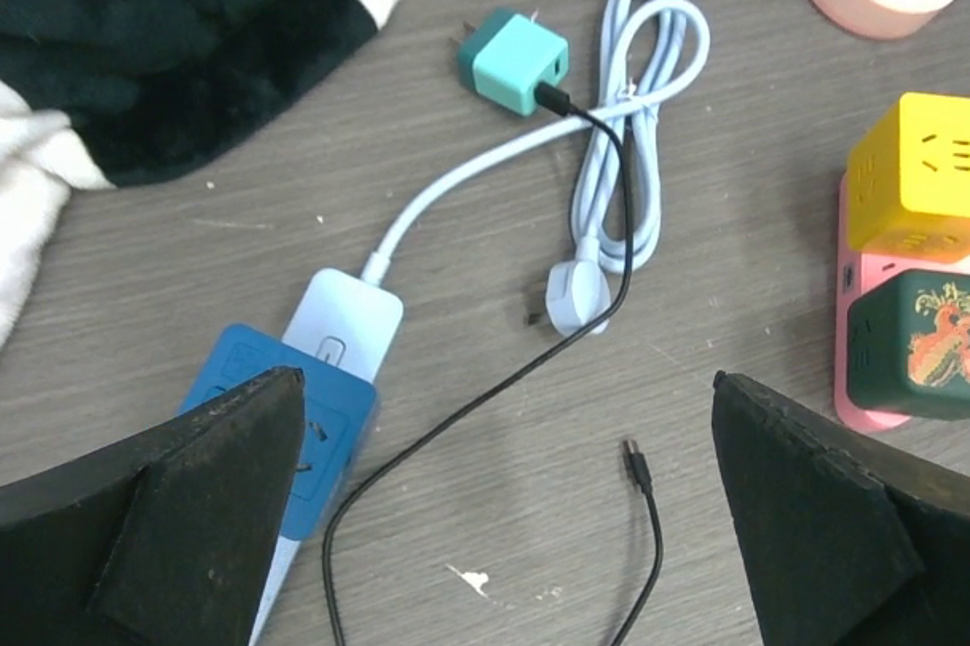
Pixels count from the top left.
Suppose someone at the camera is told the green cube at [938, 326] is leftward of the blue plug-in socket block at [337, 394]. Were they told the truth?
no

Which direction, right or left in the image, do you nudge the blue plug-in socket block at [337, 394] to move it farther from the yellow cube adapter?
left

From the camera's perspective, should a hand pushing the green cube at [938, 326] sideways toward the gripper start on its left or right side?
right

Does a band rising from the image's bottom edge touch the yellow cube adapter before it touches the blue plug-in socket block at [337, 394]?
no

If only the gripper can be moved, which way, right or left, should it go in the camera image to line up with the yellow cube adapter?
right

